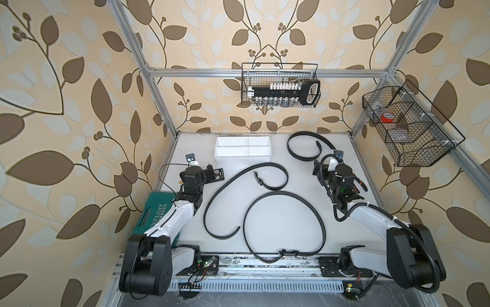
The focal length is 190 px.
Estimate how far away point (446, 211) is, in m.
0.673
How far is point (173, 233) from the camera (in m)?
0.493
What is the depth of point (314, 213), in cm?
88.7
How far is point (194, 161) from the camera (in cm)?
76.9
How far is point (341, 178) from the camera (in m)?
0.672
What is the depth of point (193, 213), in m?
0.623
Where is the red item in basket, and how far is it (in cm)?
(389, 120), 83.3 cm
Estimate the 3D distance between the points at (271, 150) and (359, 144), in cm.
62.5
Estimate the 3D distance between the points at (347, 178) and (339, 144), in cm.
58.7
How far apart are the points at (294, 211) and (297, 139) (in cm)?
48.4
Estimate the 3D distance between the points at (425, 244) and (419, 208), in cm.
46.3
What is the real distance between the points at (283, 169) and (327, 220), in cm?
32.7
